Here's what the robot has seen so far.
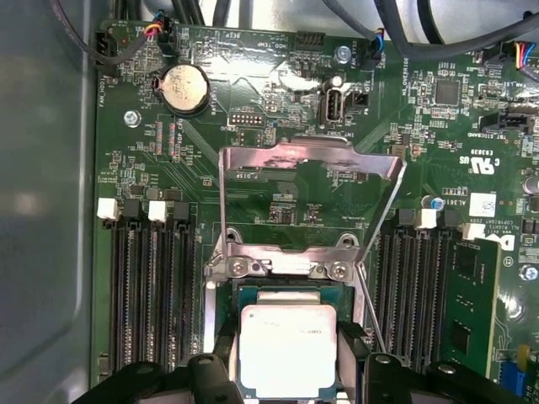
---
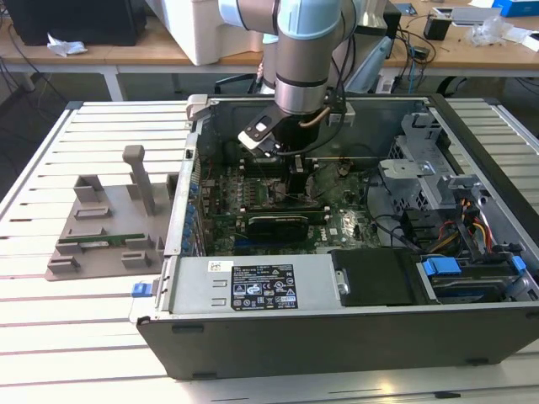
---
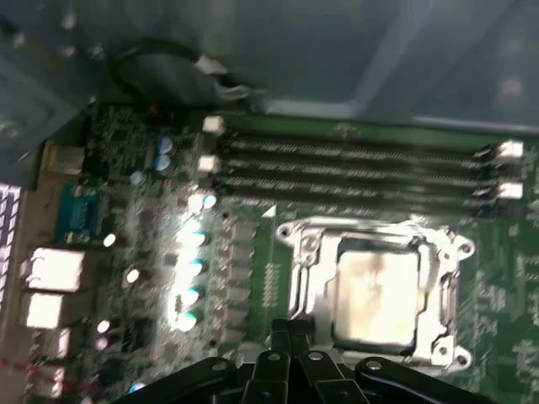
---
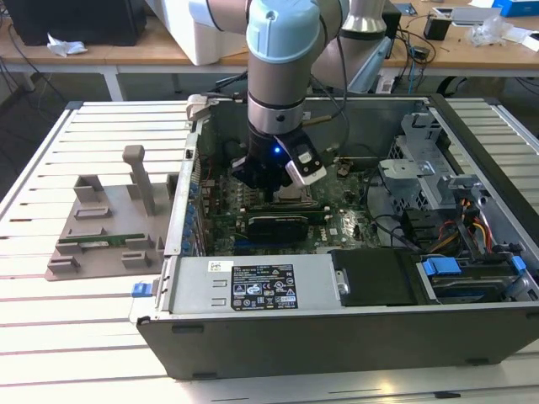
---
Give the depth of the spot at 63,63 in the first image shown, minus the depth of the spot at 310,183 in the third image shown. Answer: -50 mm.
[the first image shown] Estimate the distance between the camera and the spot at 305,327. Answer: ~147 mm.
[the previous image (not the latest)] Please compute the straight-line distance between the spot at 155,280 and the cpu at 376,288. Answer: ~115 mm.
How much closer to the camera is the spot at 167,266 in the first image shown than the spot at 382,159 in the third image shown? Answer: 25 mm.
